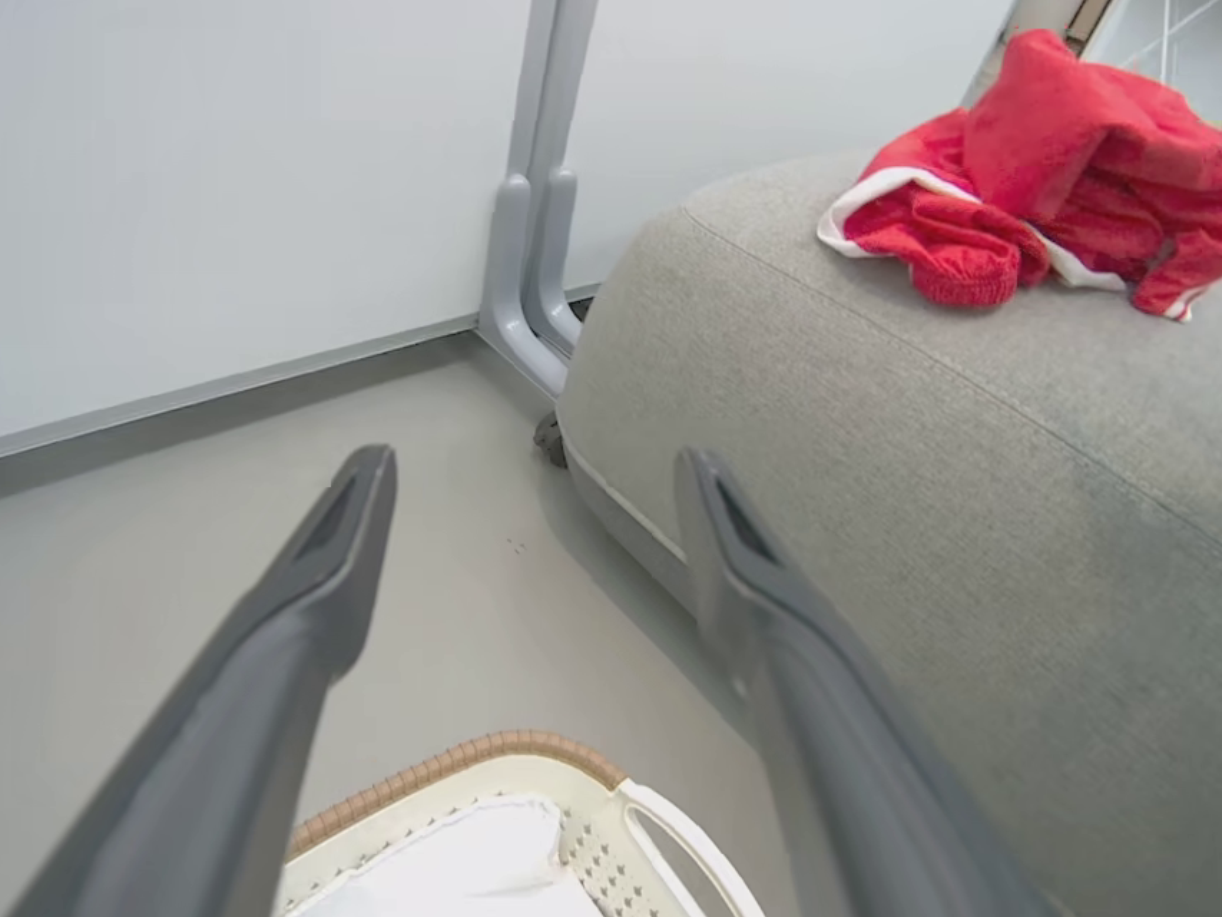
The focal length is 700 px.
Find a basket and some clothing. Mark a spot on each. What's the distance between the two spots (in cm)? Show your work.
Basket: pixel (510, 762), depth: about 36.2 cm
Clothing: pixel (1070, 178), depth: about 35.3 cm
Difference across the image: about 42.1 cm
Depth difference = 36.2 - 35.3 = 0.9 cm
Distance = sqrt(difference across the image^2 + depth difference^2) = sqrt(42.1^2 + 0.9^2) = 42.1 cm
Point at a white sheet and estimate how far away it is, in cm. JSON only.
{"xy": [466, 899], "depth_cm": 38.3}
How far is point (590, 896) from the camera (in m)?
0.394
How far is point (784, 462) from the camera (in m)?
0.422
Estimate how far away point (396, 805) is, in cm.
34.3
